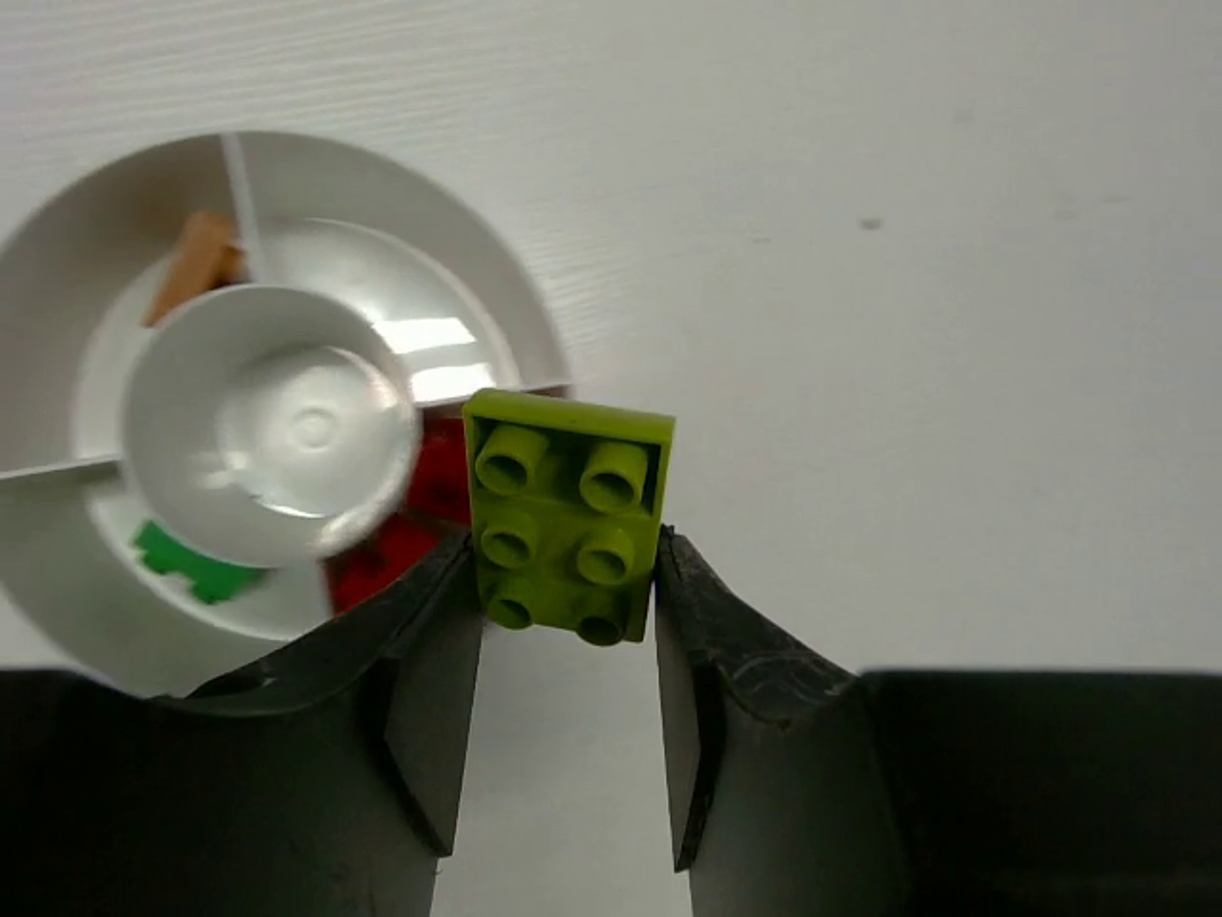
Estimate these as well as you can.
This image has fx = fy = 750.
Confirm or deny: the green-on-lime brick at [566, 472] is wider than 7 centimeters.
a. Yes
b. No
b
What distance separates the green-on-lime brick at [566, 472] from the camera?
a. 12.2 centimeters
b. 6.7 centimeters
a
